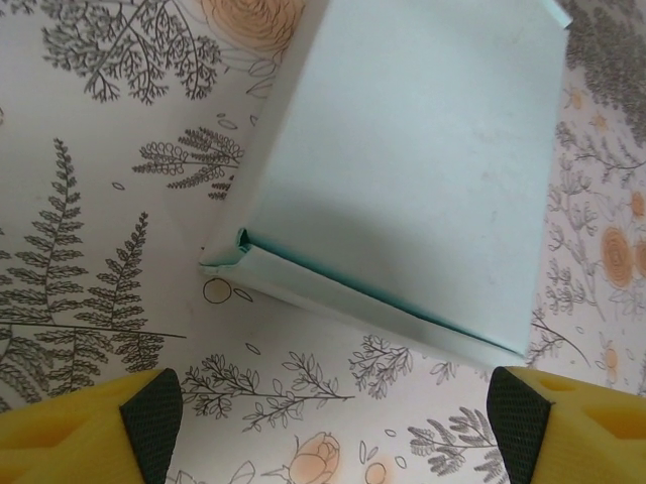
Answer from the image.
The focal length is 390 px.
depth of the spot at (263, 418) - 12.2 centimeters.
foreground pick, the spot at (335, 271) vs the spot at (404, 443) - The spot at (335, 271).
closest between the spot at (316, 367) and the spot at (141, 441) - The spot at (141, 441).
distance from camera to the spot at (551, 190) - 22.3 centimeters.
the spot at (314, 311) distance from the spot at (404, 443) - 6.4 centimeters.
